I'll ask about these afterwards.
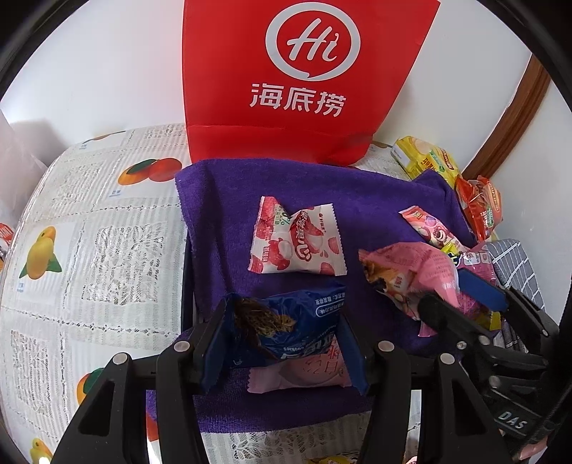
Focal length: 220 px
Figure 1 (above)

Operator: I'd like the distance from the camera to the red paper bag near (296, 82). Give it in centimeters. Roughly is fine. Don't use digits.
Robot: Sixteen centimetres
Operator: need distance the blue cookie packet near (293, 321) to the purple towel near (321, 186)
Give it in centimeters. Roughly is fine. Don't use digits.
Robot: Sixteen centimetres
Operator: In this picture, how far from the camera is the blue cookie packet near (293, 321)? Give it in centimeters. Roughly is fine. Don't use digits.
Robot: Nine centimetres
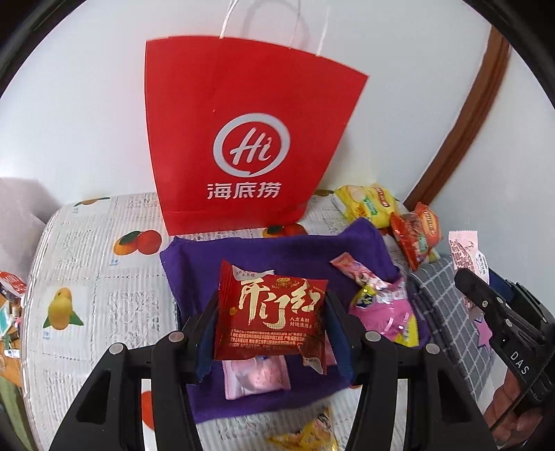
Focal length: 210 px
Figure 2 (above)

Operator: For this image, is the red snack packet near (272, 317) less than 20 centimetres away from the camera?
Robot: Yep
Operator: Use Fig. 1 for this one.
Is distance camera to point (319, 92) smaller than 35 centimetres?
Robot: Yep
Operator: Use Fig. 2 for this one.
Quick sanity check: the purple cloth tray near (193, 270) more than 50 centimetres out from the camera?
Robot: Nope
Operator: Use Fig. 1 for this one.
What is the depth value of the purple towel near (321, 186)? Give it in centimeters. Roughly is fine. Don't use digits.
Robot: Twenty-one centimetres
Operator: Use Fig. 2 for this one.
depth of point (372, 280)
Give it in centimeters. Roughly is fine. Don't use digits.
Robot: Thirty centimetres
